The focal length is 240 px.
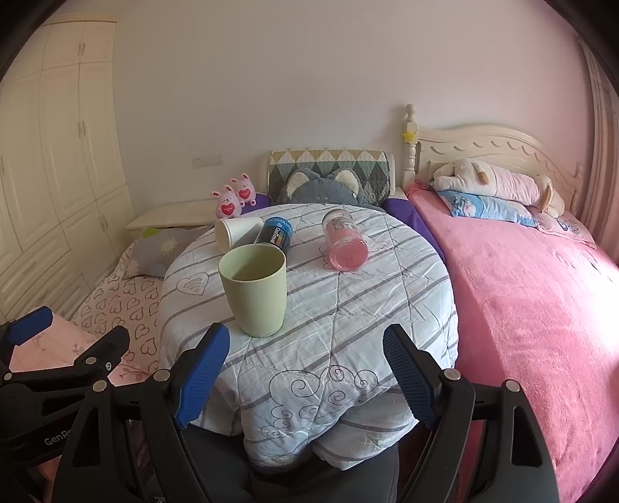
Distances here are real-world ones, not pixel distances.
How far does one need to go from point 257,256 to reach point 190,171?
5.371 ft

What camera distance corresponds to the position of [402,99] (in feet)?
3.488

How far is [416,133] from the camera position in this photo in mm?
1106

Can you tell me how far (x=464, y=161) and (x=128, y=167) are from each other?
2.560 m

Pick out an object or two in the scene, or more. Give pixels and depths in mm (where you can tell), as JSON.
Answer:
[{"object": "pale green cup", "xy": [253, 288], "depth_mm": 246}, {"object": "pale blue quilt", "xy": [348, 309], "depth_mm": 334}, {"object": "white paper cup", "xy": [236, 232], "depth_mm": 461}, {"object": "blue can", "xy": [276, 236], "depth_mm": 416}, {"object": "pink-filled clear jar", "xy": [345, 244]}]

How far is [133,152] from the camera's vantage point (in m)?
1.489

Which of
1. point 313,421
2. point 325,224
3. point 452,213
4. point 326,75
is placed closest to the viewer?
point 313,421

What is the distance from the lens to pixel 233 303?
0.879 ft

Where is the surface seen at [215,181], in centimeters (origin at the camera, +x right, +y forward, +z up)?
(-65.0, 156.4, 60.7)

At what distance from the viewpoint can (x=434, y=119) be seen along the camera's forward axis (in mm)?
1085

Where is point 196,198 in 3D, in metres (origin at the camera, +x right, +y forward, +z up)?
(-0.846, 1.669, 0.518)

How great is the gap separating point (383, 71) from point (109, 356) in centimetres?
157.5

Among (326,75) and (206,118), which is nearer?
(326,75)

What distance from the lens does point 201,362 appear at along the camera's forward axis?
8.4 centimetres

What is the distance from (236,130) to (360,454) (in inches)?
65.92

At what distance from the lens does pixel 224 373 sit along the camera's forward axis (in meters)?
0.263

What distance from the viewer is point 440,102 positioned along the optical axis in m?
1.010

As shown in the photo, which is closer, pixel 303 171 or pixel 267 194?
pixel 303 171
